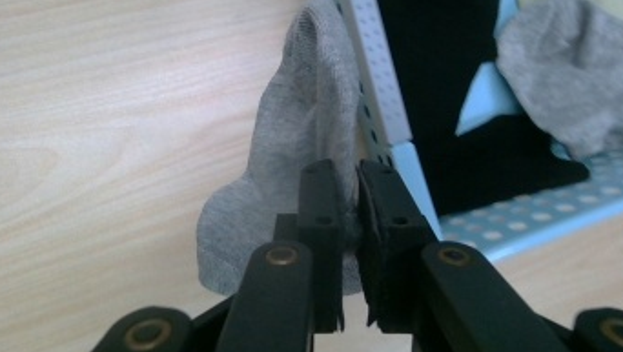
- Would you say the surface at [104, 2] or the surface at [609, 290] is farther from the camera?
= surface at [609, 290]
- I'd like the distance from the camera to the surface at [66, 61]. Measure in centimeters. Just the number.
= 21.7
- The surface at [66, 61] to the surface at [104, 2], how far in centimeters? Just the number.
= 3.9
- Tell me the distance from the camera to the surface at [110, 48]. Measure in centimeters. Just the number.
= 22.1
